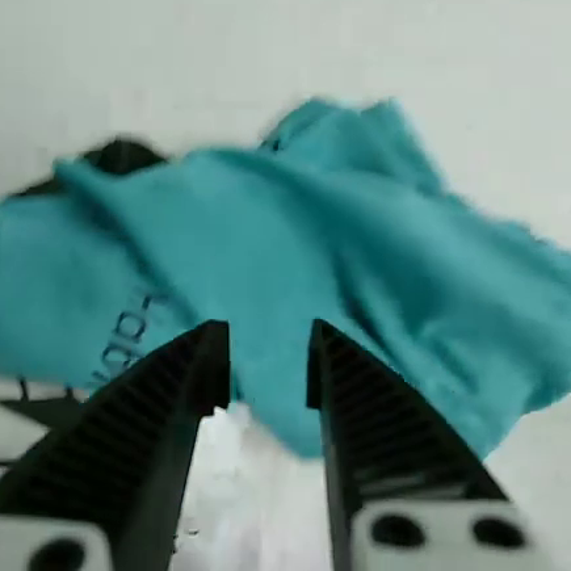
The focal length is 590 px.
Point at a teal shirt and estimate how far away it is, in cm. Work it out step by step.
Position in the image: (334, 223)
Edges: (254, 410), (335, 106)
Apparent size = √((335 - 254)² + (410 - 106)²) = 315 px
Real size ≈ 17.2 cm
Distance from the camera = focal length · real size / apparent size = 590 · 17.2 / 315 = 32.2 cm
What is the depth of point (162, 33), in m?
0.384
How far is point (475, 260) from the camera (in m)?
0.285
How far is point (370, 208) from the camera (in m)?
0.289
